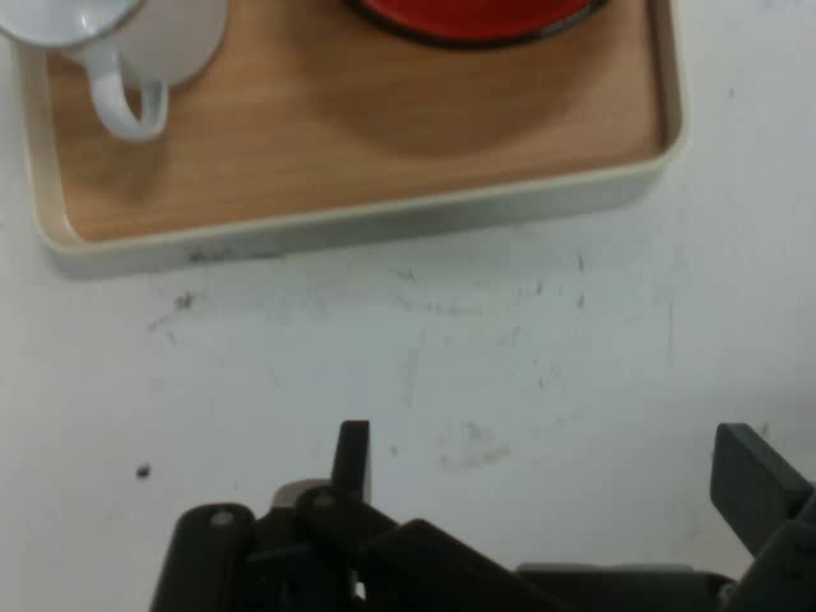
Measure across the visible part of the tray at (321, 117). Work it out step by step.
Real size ≈ 30.4 cm
Edge pixels: (28, 140), (679, 68)
Apparent size = sqrt((679 - 28)^2 + (140 - 68)^2) = 655 px
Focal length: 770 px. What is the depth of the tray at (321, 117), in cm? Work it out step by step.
Depth = focal length * real size / apparent size = 770 * 30.4 / 655 = 35.7 cm
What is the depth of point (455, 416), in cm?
35.9
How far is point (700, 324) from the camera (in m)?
0.343
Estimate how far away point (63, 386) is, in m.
0.387
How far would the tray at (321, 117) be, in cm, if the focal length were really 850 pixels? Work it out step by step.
Depth = focal length * real size / apparent size = 850 * 30.4 / 655 = 39.5 cm
